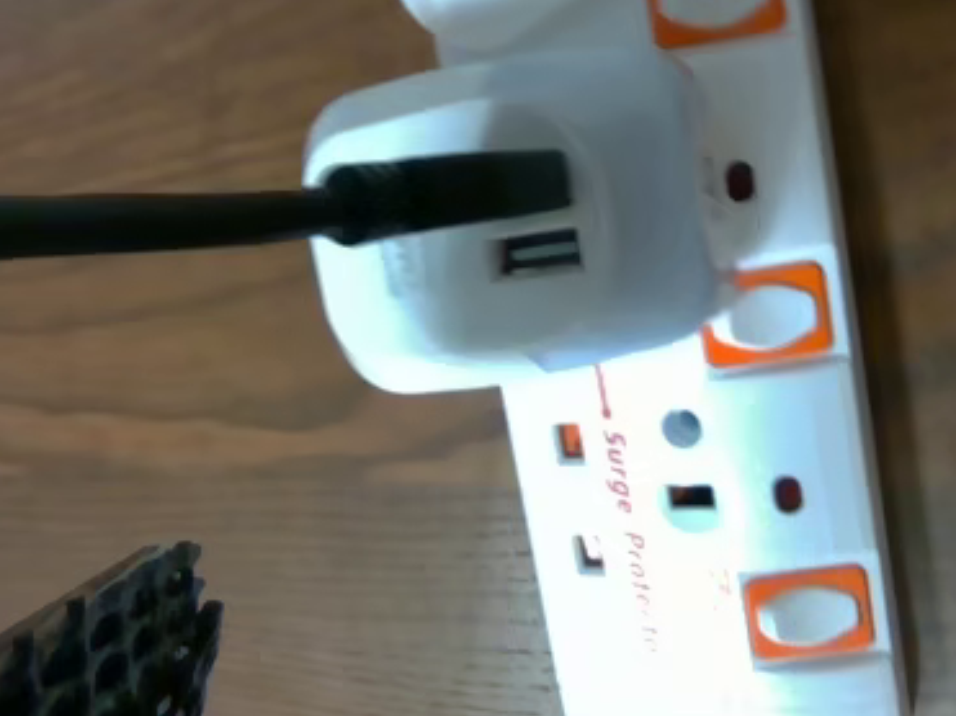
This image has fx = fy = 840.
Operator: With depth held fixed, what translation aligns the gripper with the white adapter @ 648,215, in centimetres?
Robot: Right: 0.9 cm / up: 3.3 cm.
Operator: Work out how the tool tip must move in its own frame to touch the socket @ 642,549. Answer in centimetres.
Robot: Right: 1.1 cm / down: 3.8 cm / forward: 5.0 cm.
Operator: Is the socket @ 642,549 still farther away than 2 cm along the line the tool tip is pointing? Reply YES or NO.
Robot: YES.
